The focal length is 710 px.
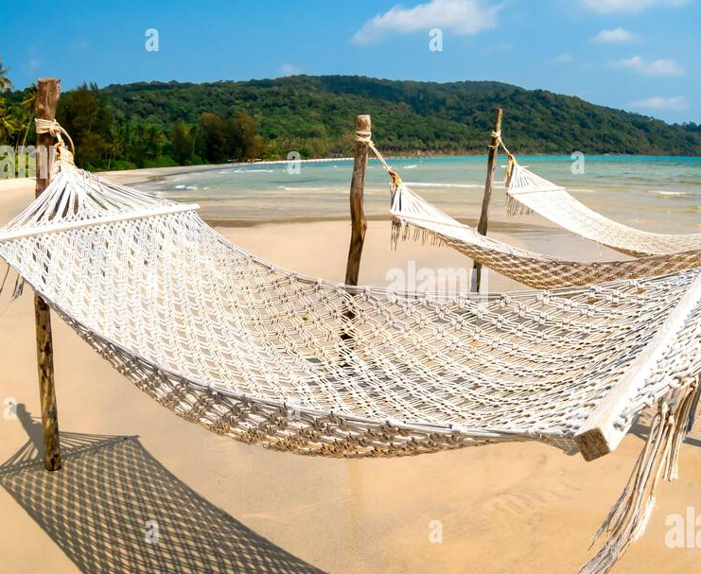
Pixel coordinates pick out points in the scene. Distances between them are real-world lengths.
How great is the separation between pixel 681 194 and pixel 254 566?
19164 mm

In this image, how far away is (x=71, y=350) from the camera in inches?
182

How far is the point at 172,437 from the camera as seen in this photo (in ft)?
11.4

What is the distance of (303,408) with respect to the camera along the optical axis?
156 centimetres

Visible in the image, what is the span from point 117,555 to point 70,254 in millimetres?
1081

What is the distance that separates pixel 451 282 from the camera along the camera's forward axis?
6.50m

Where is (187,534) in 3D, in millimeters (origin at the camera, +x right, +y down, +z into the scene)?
(-587, 908, 2632)

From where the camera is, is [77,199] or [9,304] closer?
[77,199]

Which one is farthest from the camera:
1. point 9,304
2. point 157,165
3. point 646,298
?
point 157,165

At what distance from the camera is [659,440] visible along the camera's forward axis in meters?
1.27

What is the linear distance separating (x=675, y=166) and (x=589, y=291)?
39.9 meters

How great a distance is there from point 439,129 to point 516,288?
37752 mm

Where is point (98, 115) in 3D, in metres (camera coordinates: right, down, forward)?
(-10.52, -7.20, 32.23)

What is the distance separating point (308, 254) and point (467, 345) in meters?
5.91

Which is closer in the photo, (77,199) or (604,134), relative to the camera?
(77,199)

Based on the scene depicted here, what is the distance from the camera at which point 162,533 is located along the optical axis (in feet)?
8.70

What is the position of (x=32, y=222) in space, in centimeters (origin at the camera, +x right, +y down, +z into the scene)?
(-113, -23, 275)

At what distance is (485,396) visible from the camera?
1755 millimetres

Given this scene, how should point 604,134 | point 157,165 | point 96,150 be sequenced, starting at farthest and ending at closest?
point 604,134
point 157,165
point 96,150

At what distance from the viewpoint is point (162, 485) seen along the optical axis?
301 centimetres

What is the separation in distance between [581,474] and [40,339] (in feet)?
7.48

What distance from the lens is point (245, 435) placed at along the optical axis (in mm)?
1728

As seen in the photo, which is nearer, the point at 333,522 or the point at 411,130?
the point at 333,522
